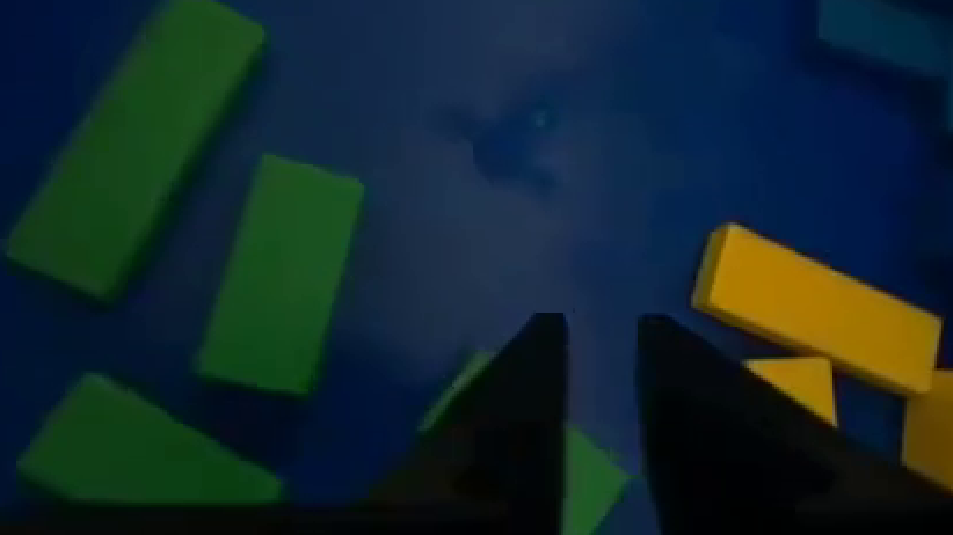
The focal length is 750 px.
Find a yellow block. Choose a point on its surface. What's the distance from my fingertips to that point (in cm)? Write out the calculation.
Where the fingertips would meet: at (610, 348), depth: about 11.0 cm
Yellow block: at (770, 290), depth: about 24.6 cm
Forward = object depth - fingertip depth = 24.6 - 11.0 = 13.6 cm
Right of the fingertips: about 6.5 cm
Down from the fingertips: about 0.5 cm
Straight-line distance = sqrt(forward^2 + right^2 + down^2) = sqrt(13.6^2 + 6.5^2 + 0.5^2) = 15.1 cm
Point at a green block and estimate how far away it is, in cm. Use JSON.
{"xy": [110, 455], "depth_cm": 18.6}
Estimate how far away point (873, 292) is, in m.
0.25
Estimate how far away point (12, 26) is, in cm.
21.5
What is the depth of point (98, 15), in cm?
22.3
